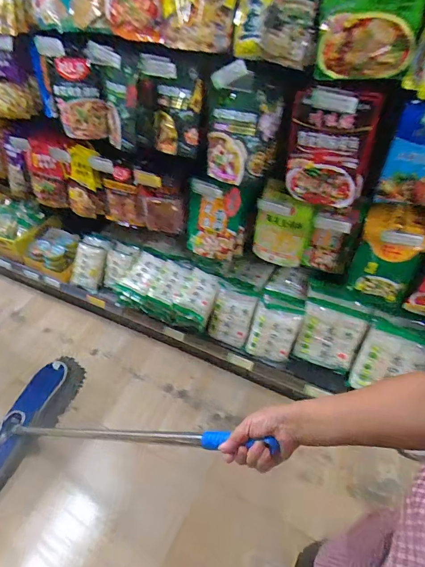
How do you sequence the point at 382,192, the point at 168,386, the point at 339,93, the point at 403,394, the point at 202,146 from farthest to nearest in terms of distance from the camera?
the point at 168,386, the point at 202,146, the point at 382,192, the point at 339,93, the point at 403,394

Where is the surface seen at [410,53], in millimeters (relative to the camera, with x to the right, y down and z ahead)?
(426, -494, 771)

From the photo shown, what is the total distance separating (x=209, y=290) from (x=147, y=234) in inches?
15.97

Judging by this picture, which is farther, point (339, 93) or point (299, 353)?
point (299, 353)

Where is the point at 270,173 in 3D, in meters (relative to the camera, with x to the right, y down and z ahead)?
(0.183, -0.350, 1.135)

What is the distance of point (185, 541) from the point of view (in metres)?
1.233

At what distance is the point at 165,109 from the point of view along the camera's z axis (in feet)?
3.934

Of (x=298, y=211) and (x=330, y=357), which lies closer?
(x=298, y=211)

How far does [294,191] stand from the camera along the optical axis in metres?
1.095

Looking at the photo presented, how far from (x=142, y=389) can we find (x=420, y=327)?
3.714ft

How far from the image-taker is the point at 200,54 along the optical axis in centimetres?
99.3

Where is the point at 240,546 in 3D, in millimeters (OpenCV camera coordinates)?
(98, 910, 1241)

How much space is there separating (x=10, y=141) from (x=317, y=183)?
1422mm

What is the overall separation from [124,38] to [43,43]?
304 mm

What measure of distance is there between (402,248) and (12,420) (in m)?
1.531

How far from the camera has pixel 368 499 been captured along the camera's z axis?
127.1cm

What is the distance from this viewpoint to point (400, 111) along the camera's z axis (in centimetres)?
87.8

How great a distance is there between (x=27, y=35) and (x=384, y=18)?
1167mm

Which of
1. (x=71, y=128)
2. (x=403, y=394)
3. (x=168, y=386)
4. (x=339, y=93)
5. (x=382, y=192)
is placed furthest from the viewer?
(x=168, y=386)

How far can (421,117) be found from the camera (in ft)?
2.716

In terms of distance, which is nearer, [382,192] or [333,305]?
[382,192]

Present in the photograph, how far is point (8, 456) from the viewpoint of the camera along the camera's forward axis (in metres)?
1.324

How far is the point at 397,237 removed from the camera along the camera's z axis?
40.31 inches
